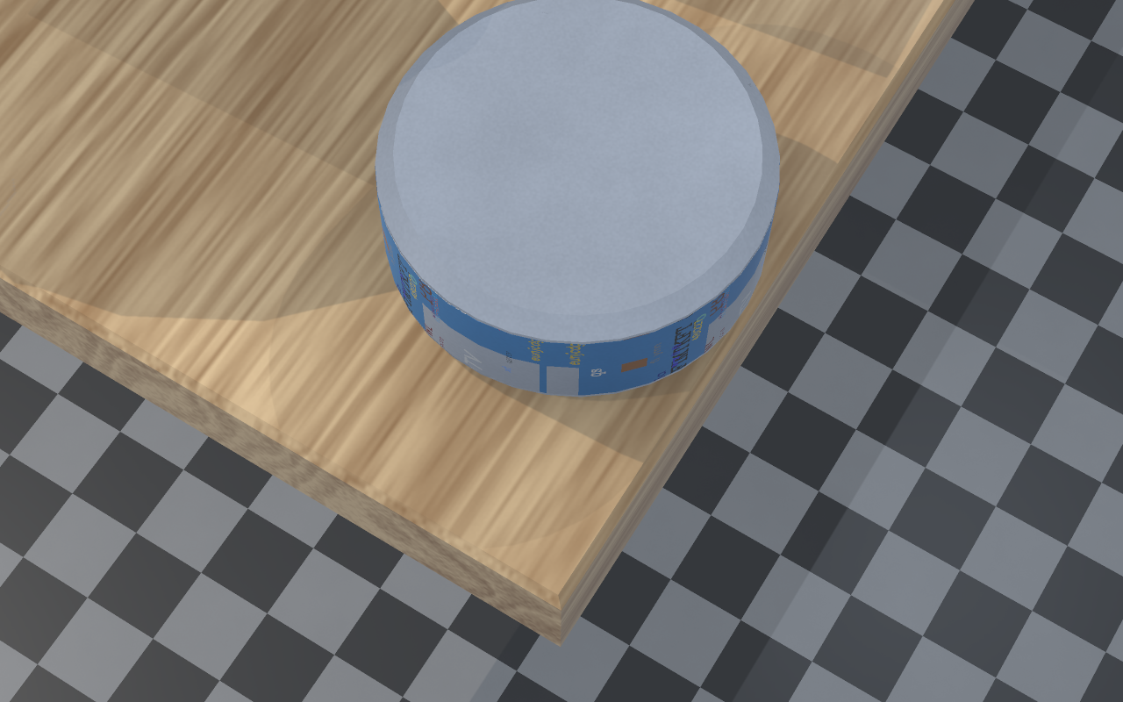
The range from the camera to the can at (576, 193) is 42.7 cm.
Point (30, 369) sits 122.4 cm from the camera.
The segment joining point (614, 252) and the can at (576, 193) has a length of 1.6 cm.
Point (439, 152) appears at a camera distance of 43.1 cm.
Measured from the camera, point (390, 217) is 42.8 cm away.
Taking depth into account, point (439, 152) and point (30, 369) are 84.5 cm apart.
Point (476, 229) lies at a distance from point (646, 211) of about 3.5 cm.
